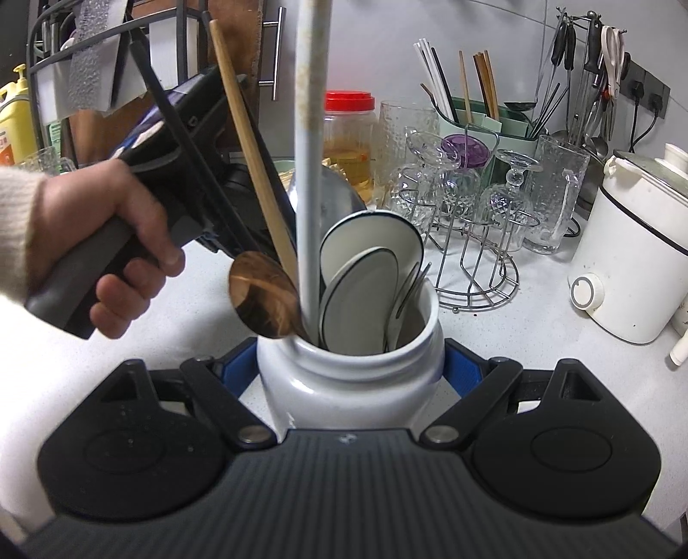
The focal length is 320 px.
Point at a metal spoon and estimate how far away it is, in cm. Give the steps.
Location: (263, 296)
Edges: (253, 251), (273, 338)
Size in the image = sqrt((273 - 253)^2 + (338 - 251)^2) = 89 px
True size: about 2.5 cm
Distance from the camera = focal length * true size / size in the image = 320 * 2.5 / 89 = 9.0 cm
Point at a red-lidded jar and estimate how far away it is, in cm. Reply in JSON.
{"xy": [349, 111], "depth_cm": 38.8}
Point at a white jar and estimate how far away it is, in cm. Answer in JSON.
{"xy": [314, 387], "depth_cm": 8.2}
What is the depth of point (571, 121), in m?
0.413
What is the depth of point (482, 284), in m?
0.332
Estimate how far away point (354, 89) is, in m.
0.450
